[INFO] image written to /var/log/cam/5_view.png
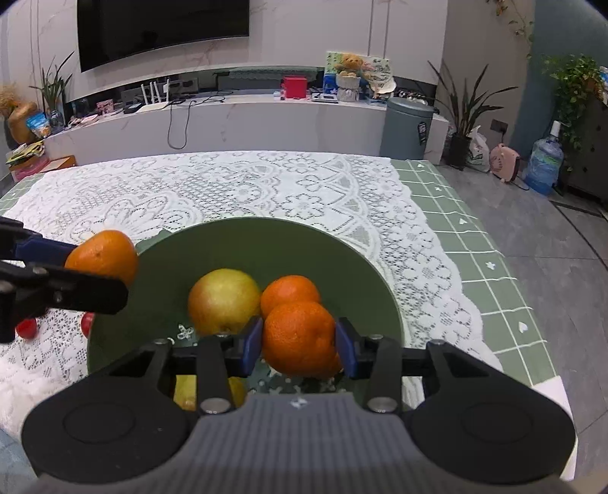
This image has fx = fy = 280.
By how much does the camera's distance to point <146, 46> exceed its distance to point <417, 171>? about 0.670 meters
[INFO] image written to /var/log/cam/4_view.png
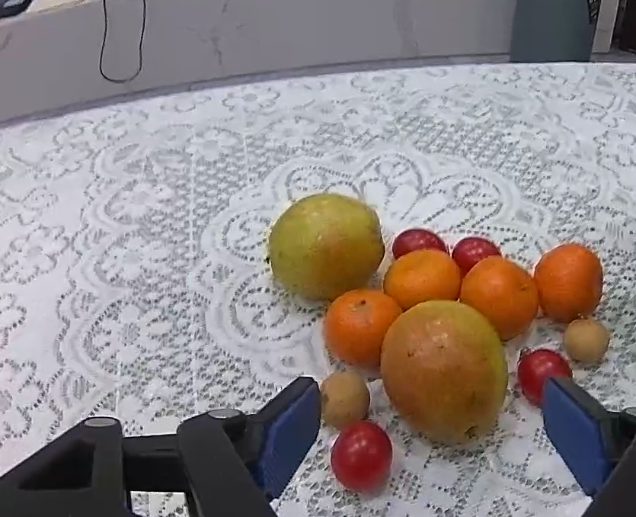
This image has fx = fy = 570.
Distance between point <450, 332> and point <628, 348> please about 0.137 meters
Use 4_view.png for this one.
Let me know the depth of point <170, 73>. about 1.569 meters
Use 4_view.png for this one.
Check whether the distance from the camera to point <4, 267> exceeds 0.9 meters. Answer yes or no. no
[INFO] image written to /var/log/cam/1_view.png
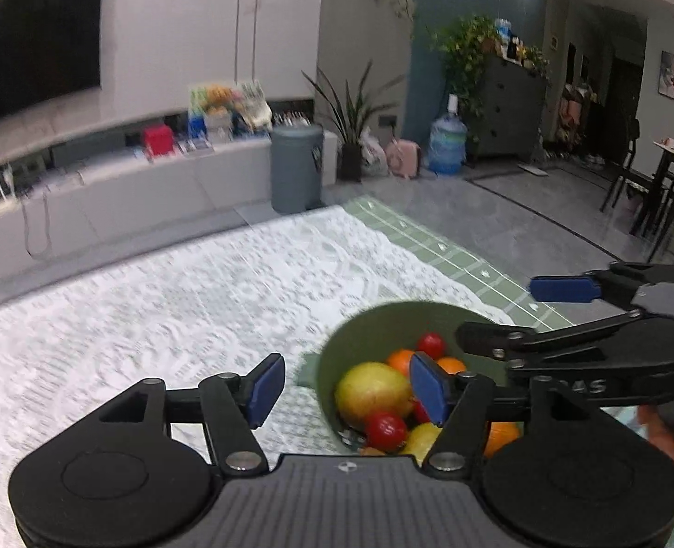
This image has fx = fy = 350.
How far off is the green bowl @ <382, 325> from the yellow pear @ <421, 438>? about 0.121 meters
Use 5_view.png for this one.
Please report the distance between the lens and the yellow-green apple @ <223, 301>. about 0.197 meters
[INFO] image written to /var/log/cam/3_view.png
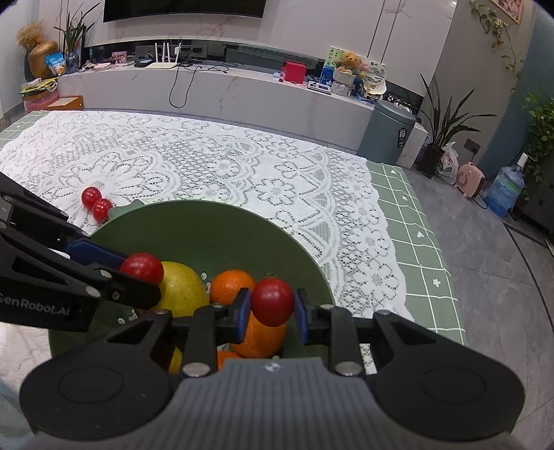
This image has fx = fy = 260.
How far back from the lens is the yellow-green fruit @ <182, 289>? about 0.180 meters
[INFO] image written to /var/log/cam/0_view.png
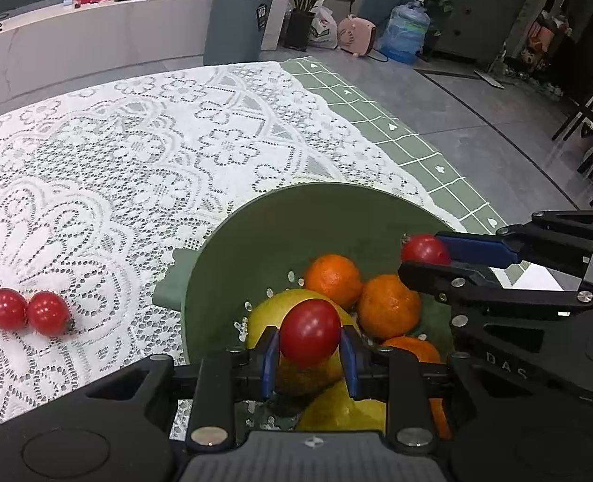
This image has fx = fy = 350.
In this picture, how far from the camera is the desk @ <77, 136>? about 0.324 meters
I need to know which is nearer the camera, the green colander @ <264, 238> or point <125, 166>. the green colander @ <264, 238>
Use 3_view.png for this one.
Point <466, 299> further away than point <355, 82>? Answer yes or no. no
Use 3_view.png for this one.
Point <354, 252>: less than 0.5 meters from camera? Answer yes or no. yes
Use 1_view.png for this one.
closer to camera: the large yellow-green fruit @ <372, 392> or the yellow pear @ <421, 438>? the yellow pear
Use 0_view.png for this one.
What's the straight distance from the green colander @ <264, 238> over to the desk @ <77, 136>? about 0.279 meters
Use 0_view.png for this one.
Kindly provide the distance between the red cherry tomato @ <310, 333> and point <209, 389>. about 0.065 meters
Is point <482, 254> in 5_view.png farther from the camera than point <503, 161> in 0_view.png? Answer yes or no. no
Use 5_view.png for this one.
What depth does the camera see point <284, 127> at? about 1.466 meters
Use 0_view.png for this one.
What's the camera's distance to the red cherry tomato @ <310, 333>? about 0.138 meters
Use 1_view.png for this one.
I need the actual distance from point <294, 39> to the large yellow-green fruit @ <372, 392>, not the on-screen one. about 1.945 meters
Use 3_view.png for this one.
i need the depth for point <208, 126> about 0.510 meters
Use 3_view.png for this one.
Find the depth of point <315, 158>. about 0.487 meters
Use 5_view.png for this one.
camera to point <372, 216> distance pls about 0.388 meters
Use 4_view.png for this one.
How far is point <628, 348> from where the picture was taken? about 0.305 meters
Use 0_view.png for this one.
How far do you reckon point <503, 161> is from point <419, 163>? about 1.424 meters
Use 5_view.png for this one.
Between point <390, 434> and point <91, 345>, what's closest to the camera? point <390, 434>
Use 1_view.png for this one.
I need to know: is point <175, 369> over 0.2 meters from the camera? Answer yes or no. yes
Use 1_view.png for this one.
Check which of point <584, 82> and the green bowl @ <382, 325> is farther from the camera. point <584, 82>
